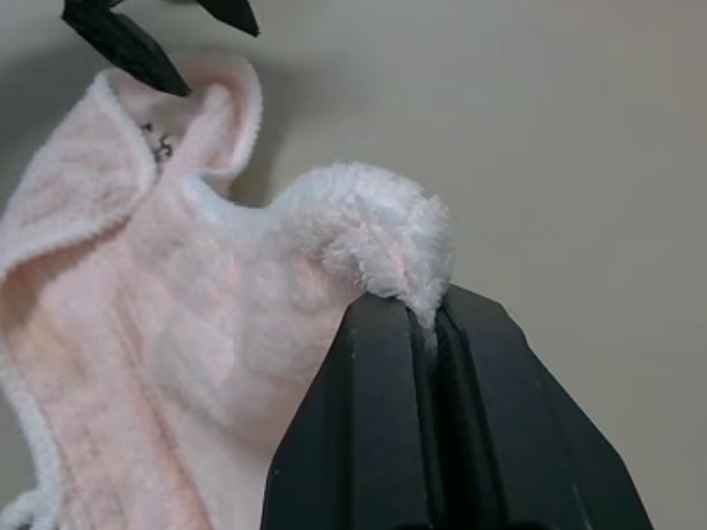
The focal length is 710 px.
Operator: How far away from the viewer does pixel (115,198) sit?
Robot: Roughly 13 inches from the viewpoint.
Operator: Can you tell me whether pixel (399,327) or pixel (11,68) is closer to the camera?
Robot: pixel (399,327)
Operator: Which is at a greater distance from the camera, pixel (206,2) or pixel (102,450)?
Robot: Pixel (206,2) is farther.
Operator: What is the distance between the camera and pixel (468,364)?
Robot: Around 3 inches.
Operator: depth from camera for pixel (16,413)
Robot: Looks like 11 inches.
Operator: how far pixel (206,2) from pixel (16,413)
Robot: About 10 inches, straight-line.
